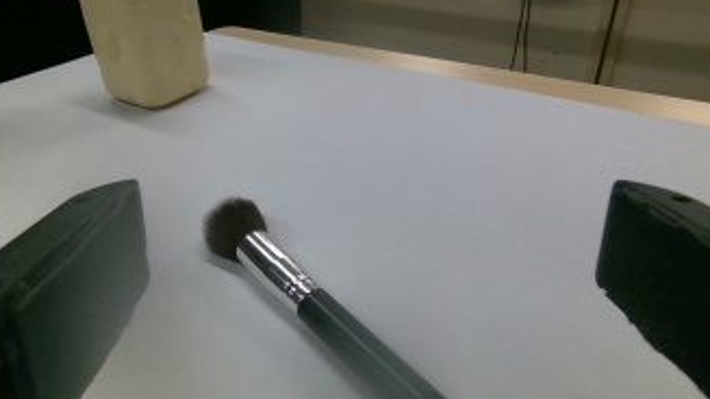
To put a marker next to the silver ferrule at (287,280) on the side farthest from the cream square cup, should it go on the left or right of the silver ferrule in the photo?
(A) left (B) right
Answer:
(B)
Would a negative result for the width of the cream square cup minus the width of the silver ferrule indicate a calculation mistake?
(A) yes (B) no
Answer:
(A)
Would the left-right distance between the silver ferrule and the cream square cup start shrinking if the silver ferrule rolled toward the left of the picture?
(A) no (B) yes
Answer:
(B)
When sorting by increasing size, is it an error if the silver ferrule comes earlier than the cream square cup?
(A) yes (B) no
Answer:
(B)
